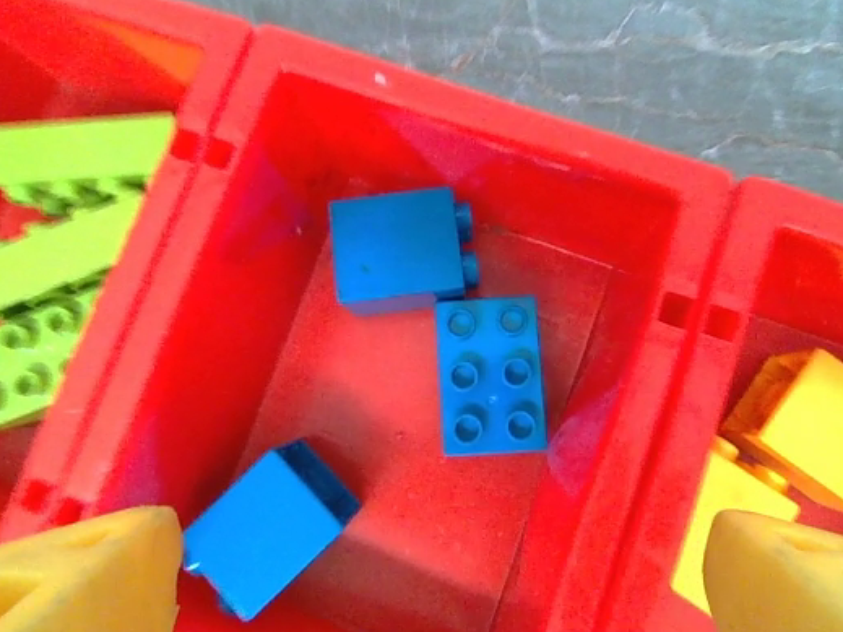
[request] Which way must the red tray seen at (466, 584) move to reach the lime green lego seen at (17, 273), left or right?
[reply] Left
[request] Could you check whether the blue brick seen at (492, 400) is right or left of the gripper in this image?
[reply] Right
[request] I need the gripper to get away from the red tray seen at (466, 584). In the image, should it go down or up?
[reply] Up
[request] Tell me whether the red tray seen at (466, 584) needs to go down or up in the image to reach the blue brick seen at (492, 400).
[reply] Up
[request] As the frame is displayed, does the red tray seen at (466, 584) sit down or up from the lime green lego seen at (17, 273)?
[reply] Down
